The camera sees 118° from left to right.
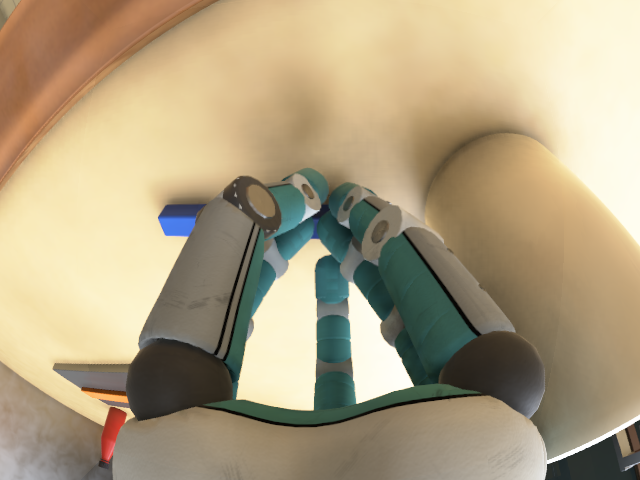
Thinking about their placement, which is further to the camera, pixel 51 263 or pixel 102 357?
pixel 102 357

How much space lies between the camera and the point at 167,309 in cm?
4.8

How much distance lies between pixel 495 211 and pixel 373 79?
80 mm

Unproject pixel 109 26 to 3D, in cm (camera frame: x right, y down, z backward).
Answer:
(-9.1, -9.2, -8.9)

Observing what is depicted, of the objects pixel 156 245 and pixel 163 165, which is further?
pixel 156 245

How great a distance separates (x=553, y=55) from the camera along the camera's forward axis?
0.11 metres

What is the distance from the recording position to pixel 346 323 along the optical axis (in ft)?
0.50

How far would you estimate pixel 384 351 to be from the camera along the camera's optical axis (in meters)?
0.29

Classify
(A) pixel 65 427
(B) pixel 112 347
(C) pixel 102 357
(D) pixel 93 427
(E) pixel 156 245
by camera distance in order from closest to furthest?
(E) pixel 156 245, (B) pixel 112 347, (C) pixel 102 357, (A) pixel 65 427, (D) pixel 93 427

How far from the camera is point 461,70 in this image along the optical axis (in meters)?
0.12

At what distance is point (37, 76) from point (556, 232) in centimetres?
24.2

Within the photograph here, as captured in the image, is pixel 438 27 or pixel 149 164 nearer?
pixel 438 27

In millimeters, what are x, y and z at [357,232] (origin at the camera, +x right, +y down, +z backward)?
(12, -2, -103)

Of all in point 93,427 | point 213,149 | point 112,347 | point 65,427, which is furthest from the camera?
point 93,427

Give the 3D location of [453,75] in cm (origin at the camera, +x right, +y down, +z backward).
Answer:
(6.4, -7.8, -12.4)

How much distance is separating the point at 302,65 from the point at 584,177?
19.3 centimetres

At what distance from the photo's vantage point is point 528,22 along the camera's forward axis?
10.0 cm

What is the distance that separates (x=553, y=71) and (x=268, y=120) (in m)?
0.15

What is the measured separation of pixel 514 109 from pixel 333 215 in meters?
0.11

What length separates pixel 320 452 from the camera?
0.112 feet

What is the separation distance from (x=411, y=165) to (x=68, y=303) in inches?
14.35

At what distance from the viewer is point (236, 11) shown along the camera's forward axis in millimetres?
107

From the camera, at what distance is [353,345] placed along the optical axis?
28.1cm
